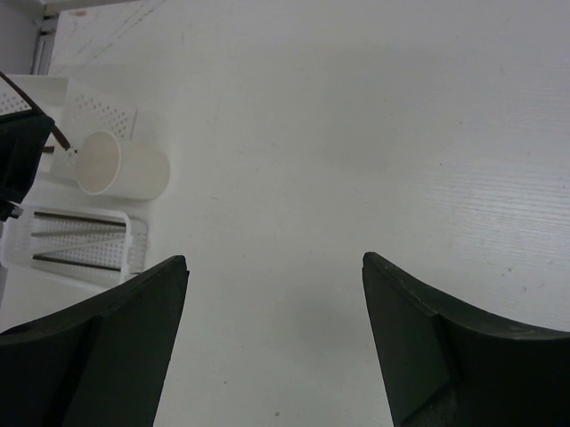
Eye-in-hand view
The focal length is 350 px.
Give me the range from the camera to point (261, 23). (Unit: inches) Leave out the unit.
16.8
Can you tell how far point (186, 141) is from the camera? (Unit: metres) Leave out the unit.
0.456
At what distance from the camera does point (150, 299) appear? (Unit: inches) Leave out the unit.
4.3
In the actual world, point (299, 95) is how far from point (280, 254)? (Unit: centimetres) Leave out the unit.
18.0
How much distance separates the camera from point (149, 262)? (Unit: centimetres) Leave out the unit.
46.4
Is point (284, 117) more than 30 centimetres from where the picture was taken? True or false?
true
